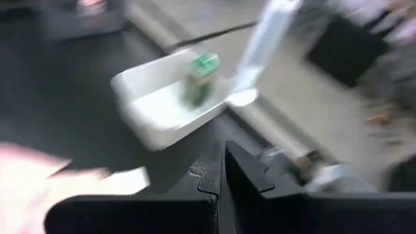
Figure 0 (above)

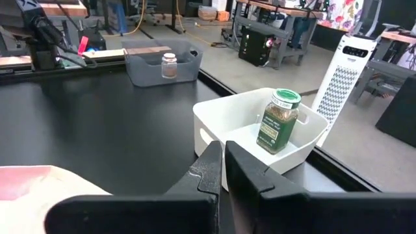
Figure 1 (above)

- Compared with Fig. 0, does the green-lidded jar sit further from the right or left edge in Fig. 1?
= left
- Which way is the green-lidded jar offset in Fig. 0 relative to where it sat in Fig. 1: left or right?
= left
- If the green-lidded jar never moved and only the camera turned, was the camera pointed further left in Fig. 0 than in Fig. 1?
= no
